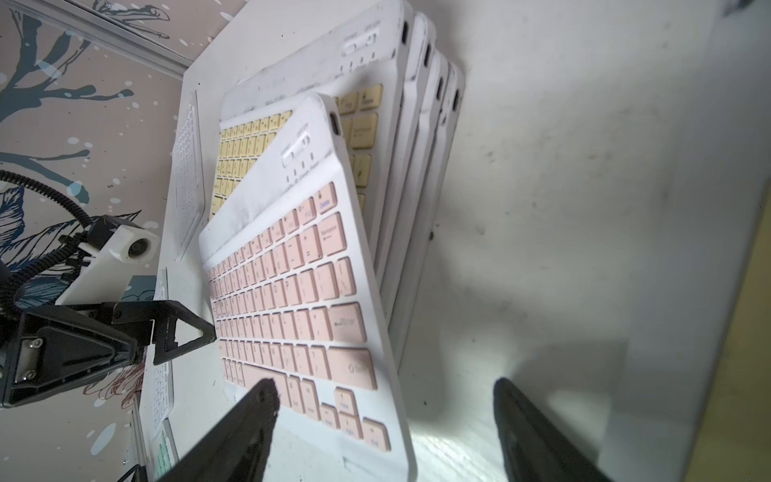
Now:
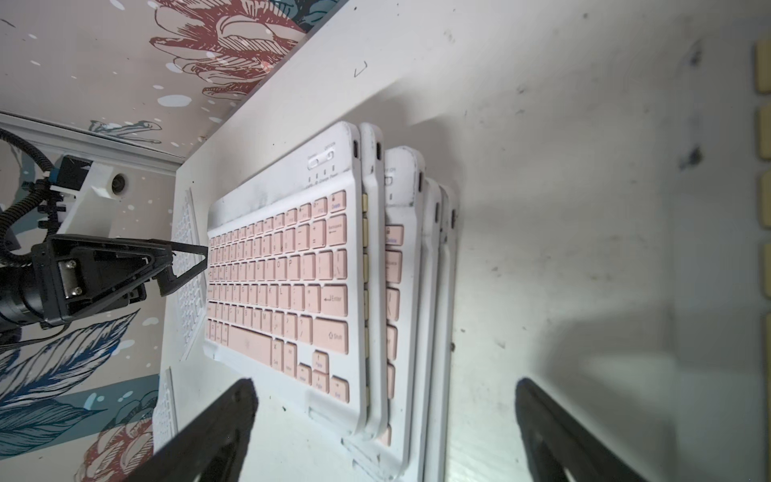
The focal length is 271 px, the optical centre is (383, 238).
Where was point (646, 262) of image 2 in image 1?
[653, 137]
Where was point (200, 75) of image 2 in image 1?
out of view
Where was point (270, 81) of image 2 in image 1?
out of view
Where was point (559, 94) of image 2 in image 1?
out of view
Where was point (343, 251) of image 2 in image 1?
moved
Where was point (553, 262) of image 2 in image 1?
[552, 143]
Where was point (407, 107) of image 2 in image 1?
out of view
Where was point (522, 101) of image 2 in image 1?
out of view
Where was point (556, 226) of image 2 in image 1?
[564, 103]
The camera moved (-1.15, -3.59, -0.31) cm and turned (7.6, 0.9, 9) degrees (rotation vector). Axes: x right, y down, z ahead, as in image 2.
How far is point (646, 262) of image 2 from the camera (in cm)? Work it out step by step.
Same point in image 1: (653, 137)
Lens distortion: small
With the camera's turn undone = (653, 137) rotated by (-7.6, -0.9, -9) degrees = (617, 140)
Shift in y = 140 - 262 = -122 px
Pixels from centre = 140 - 238 = -98 px
Depth = (focal length * move down - pixels from centre * move ahead) / shift = (271 * (-3.59) - (-98) * (-0.31)) / (-122) = (-972.89 - 30.38) / (-122) = -1003.27 / (-122) = 8.2 cm
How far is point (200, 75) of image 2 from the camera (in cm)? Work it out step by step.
Same point in image 1: out of view, so can't triangulate
Depth by eye: about 36.9 cm
